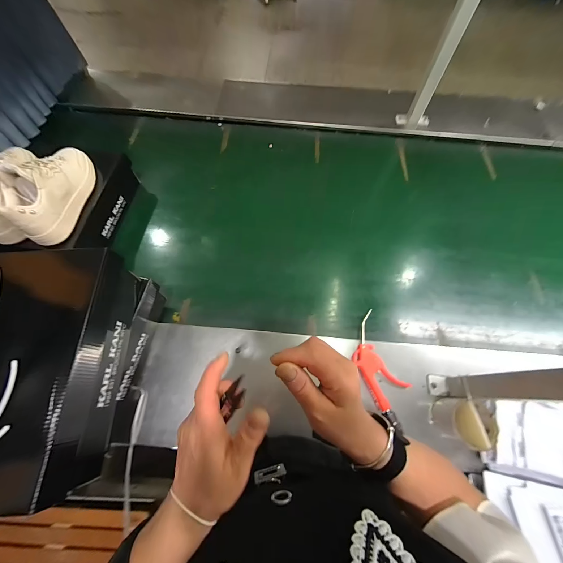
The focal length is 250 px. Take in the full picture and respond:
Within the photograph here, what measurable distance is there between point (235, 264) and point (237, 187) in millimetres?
235

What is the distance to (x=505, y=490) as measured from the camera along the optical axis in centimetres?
43.8

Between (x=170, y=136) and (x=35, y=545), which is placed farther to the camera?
(x=170, y=136)

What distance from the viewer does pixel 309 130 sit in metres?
0.896

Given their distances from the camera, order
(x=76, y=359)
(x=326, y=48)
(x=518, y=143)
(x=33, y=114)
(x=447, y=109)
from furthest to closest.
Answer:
(x=326, y=48) > (x=447, y=109) > (x=518, y=143) > (x=33, y=114) > (x=76, y=359)

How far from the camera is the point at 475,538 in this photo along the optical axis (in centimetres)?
22.1

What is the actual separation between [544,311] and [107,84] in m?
1.639

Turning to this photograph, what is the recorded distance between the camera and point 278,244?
745 mm

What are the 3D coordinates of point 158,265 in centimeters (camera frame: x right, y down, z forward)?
(-31.5, -4.1, 63.7)

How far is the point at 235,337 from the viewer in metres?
0.563

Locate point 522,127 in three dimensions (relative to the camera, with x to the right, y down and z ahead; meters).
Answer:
(0.865, -0.553, 0.884)

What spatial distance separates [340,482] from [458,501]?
13.1cm

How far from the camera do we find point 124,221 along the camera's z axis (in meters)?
0.717

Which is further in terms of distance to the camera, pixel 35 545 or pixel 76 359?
pixel 35 545

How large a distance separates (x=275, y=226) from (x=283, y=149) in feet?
1.008

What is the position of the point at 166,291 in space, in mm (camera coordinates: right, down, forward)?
(-288, 25, 624)

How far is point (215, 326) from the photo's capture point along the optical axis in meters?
0.600

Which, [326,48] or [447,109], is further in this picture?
[326,48]

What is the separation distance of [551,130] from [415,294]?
33.00 inches

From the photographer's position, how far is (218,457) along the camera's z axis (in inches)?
8.15

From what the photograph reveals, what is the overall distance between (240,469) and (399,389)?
44.3 centimetres

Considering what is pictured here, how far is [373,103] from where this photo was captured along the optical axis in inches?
35.57

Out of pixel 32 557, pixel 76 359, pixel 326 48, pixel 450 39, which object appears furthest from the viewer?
pixel 326 48
